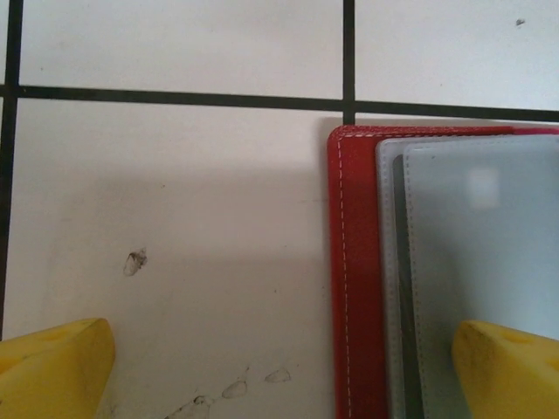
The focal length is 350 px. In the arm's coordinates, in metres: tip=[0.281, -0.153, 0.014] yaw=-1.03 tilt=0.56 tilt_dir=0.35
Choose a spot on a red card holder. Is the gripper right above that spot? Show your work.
Red card holder: at (360, 362)
Going straight down, the gripper lands at: (279, 330)
Gap right in the picture ≈ 0.023 m
Gap up in the picture ≈ -0.009 m
Picture right, in the arm's axes = (cos(yaw), sin(yaw)) = (cos(-1.03), sin(-1.03)) = (0.515, -0.857)
Picture up, in the arm's axes = (-sin(yaw), cos(yaw)) = (0.857, 0.515)
Move = gap right × picture right + gap up × picture up = 0.023 × (0.515, -0.857) + (-0.009) × (0.857, 0.515) = (0.004, -0.024) m
New position = tip + move = (0.281, -0.153) + (0.004, -0.024) = (0.285, -0.177) m
Length of the move = √(0.004² + (-0.024)²) = 0.024 m
Lined up (within 0.02 m)? 0.024 ≥ 0.02, so no
